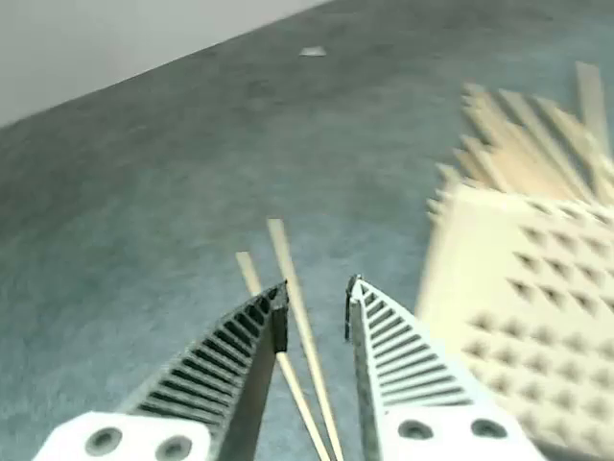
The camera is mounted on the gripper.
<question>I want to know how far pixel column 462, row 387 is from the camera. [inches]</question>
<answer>3 inches</answer>
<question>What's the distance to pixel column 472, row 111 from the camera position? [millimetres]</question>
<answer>336 millimetres</answer>
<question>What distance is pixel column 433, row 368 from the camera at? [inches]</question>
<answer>4 inches</answer>
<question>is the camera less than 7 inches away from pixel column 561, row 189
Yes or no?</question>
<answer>no</answer>
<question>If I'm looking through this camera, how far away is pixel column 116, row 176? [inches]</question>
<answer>15 inches</answer>
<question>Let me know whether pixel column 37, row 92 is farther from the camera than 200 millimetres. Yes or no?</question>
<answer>yes</answer>
